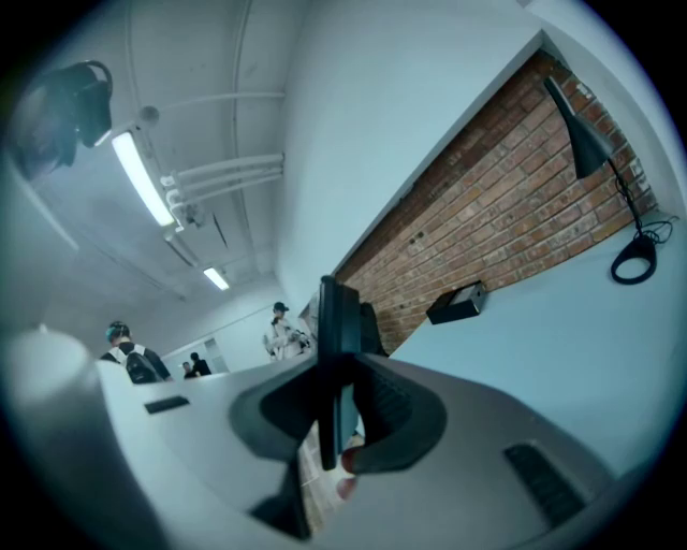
Depth of the spot at pixel (230, 285) from the viewer? Round it. Don't use digits.
Three hundred sixty-six centimetres.
does the spot at pixel (450, 336) sit further than 100 centimetres away from the lens
(Y/N)
N.
what's the gap in depth from the spot at pixel (327, 199) to the spot at pixel (220, 324)
Round it. Don't use digits.
Two hundred twenty-nine centimetres.
Measured from the camera, is the spot at pixel (418, 321) farther than the spot at pixel (253, 280)? (Y/N)
N.
I'm checking: the spot at pixel (209, 299) further than 800 centimetres from the camera? (Y/N)
N.
